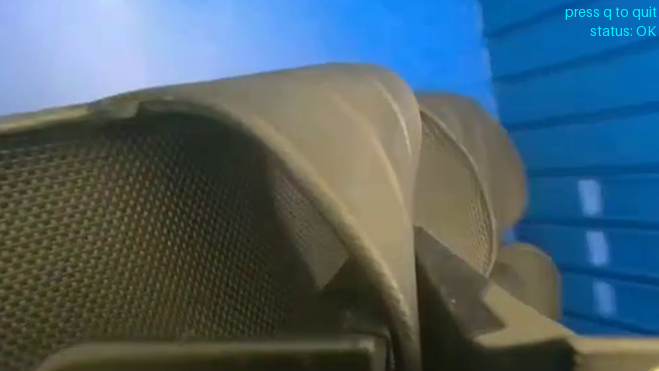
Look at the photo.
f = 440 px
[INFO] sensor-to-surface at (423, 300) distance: 8.0 cm
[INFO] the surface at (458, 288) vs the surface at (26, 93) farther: The surface at (26, 93)
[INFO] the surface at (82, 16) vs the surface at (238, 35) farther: The surface at (238, 35)
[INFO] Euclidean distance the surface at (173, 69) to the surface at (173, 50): 0.8 cm
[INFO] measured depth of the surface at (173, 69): 17.9 cm
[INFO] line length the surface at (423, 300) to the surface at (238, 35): 15.5 cm
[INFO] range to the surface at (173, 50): 17.9 cm
